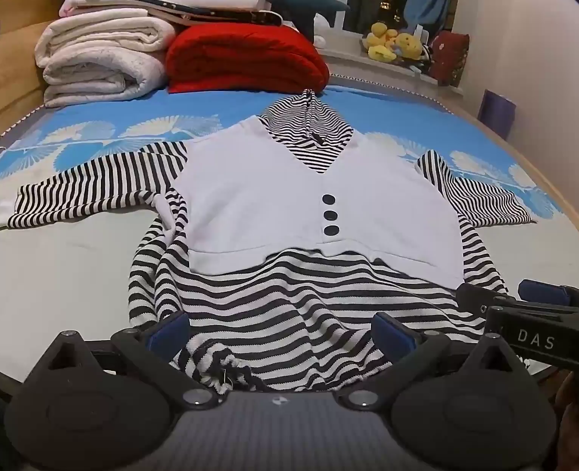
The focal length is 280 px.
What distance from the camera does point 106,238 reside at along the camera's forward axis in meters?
0.322

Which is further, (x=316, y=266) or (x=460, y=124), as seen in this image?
(x=460, y=124)

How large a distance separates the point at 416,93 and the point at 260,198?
1434 millimetres

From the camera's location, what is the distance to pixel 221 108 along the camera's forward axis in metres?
0.728

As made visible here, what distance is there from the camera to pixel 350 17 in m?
1.703

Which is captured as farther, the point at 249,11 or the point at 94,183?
the point at 249,11

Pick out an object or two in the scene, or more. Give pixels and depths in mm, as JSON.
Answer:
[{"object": "bed", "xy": [63, 266], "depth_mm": 275}, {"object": "red blanket", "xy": [245, 60], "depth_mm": 791}]

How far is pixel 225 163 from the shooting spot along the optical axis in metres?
0.476

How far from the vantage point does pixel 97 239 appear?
1.041 feet

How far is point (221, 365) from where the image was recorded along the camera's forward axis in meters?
0.216

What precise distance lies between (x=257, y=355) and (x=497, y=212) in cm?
58.2

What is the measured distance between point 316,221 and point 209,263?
15.6 centimetres

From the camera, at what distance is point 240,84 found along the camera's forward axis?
86.9cm

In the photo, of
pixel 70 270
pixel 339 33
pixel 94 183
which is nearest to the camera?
pixel 70 270

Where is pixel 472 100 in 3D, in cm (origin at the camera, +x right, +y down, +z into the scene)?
(108.5, -80.7, 126.4)

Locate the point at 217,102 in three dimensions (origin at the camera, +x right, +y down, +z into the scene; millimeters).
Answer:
(-218, -405, 768)

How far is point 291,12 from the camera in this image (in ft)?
2.822

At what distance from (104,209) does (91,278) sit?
13.5cm
